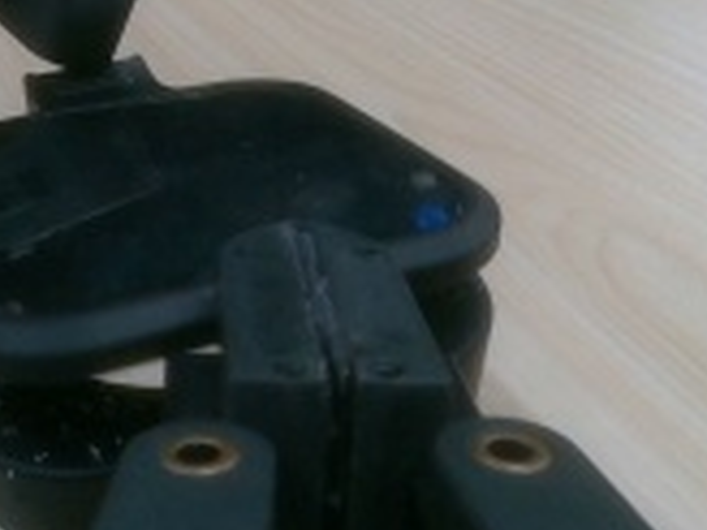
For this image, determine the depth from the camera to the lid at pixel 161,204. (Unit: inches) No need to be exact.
5
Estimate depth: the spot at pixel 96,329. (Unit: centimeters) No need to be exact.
11
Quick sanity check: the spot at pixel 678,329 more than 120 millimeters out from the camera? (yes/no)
yes
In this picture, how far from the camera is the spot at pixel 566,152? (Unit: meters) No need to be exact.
0.33
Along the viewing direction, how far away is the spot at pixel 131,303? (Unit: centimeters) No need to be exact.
11
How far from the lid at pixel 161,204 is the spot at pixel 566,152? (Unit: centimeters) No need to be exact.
23
